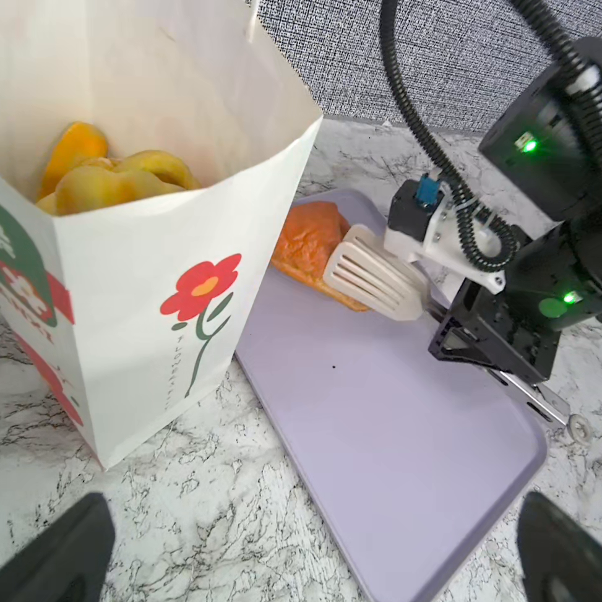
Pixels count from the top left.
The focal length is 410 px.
| fingertip centering move for the white paper bag @ (136,296) | Left: 6.3 centimeters and up: 1.3 centimeters |
| the lilac tray @ (394,463) lateral displacement from the jaws | Right: 8.1 centimeters |
| the darker reddish-brown croissant @ (306,249) forward offset from the gripper tips along the gripper's pointing direction | 27.1 centimeters |
